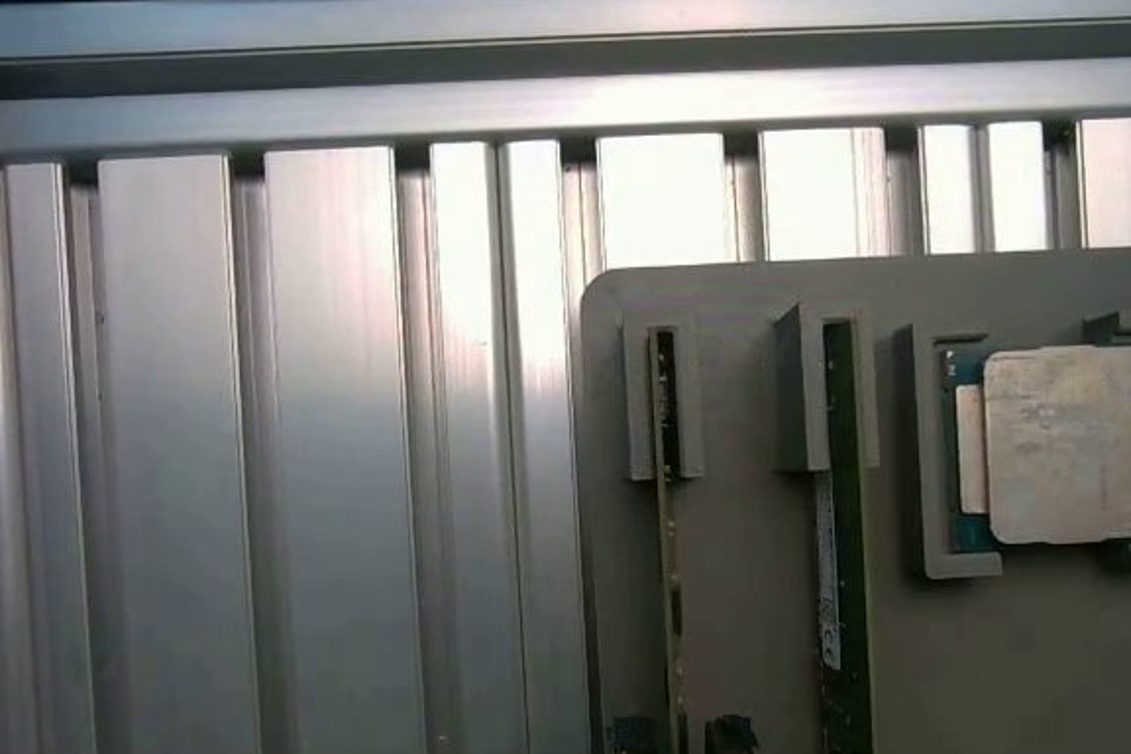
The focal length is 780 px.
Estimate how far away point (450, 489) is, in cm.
18.8
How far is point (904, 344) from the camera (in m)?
0.178
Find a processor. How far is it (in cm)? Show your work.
Pixel: (1069, 446)
Opposite edges: (1056, 347), (1065, 542)
Span in pixels = sqrt((1065 - 1056)^2 + (542 - 347)^2) = 195 px
Real span ≈ 4.3 cm
Depth = focal length * real span / span in pixels = 780 * 4.3 / 195 = 17.2 cm
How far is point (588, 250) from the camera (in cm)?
19.0
